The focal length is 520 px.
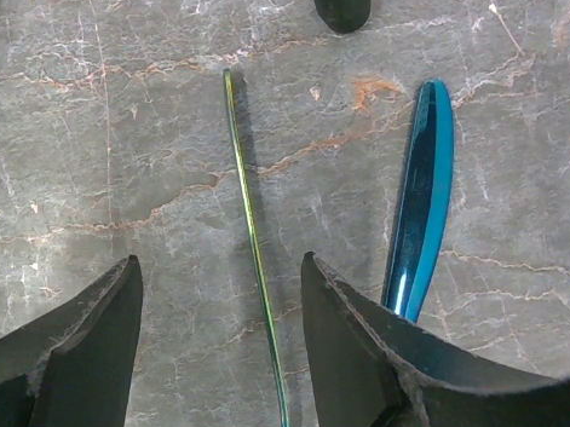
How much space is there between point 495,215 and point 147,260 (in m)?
0.134

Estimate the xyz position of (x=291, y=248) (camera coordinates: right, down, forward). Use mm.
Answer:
(2, 13, 204)

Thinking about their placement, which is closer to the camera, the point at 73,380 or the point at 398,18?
the point at 73,380

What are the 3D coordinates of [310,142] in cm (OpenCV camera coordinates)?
(0.9, -2.8, 20.5)

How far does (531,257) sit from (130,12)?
182 mm

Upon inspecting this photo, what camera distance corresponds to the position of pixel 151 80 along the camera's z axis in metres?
0.206

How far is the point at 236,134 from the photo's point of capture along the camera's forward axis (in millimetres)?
202

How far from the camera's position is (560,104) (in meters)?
0.204

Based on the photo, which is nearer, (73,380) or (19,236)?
(73,380)

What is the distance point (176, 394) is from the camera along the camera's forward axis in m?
0.204

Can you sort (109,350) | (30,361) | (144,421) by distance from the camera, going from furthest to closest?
(144,421)
(109,350)
(30,361)

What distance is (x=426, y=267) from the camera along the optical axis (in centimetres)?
19.8

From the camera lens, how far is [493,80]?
20.5cm

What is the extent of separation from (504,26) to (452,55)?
0.071 feet

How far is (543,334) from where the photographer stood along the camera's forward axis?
20.3 cm

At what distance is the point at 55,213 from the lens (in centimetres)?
20.6

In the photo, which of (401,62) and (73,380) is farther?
(401,62)

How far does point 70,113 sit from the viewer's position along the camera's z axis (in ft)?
0.677

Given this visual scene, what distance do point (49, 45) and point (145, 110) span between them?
51mm

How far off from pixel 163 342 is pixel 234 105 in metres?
0.098

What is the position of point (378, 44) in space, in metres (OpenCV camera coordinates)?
(0.035, -0.065, 0.206)

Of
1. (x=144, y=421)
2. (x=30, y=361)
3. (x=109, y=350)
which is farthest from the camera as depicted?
(x=144, y=421)

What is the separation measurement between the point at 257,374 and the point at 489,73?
144 millimetres
